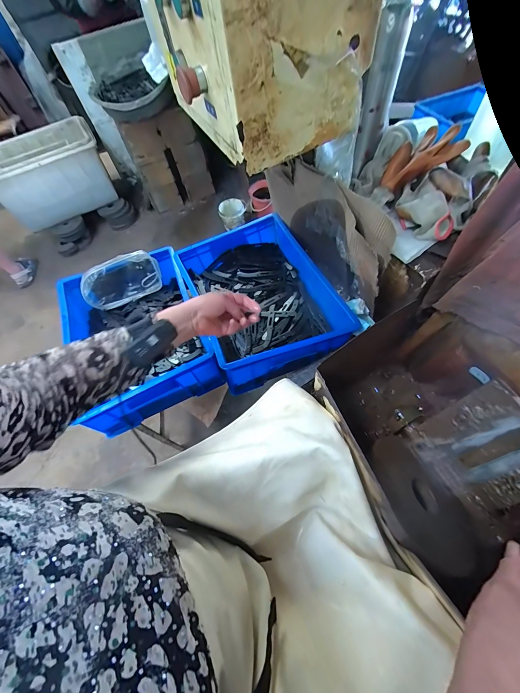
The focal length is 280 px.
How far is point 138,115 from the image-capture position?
1.512m

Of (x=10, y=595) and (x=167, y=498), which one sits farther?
(x=167, y=498)

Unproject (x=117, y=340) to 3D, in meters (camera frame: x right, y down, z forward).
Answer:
(-0.195, -0.008, 0.382)

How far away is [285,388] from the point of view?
511 mm

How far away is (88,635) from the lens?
0.156 meters

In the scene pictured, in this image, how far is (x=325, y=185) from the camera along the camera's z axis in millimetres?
528

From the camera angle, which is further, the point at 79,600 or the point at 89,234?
the point at 89,234

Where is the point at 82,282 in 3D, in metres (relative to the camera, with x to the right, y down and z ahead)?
(-0.433, -0.156, 0.682)

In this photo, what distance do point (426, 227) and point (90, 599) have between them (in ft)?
1.917

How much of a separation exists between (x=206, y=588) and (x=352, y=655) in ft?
0.595

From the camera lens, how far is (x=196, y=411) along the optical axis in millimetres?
1149

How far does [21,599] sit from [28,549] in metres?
0.023

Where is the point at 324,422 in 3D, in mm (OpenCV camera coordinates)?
(95, 112, 412)

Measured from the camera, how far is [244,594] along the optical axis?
33.0cm

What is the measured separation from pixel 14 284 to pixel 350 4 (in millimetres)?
2298

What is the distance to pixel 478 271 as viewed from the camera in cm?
36.6

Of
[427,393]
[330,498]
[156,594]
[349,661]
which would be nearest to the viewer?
[156,594]

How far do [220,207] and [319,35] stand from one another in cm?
159.5

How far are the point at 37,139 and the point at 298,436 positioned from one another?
2371mm

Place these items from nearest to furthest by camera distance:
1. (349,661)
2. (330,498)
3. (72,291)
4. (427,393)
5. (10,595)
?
(10,595) → (349,661) → (330,498) → (427,393) → (72,291)

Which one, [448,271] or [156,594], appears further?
[448,271]

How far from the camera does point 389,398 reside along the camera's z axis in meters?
0.591

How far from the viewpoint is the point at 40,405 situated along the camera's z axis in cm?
28.8
